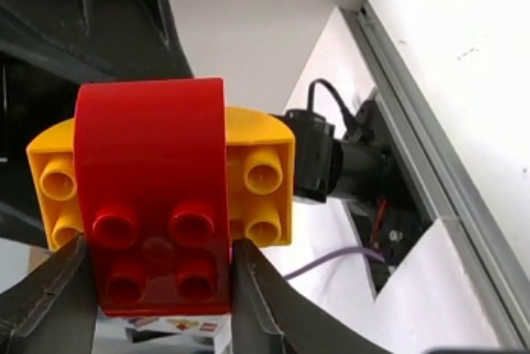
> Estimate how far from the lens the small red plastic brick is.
12.2 centimetres.
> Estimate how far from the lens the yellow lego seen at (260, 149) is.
13.7 centimetres.
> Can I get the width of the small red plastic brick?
3.1 centimetres.
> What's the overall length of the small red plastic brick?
5.4 centimetres.
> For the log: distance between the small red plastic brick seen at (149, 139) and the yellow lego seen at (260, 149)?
2.9 centimetres.
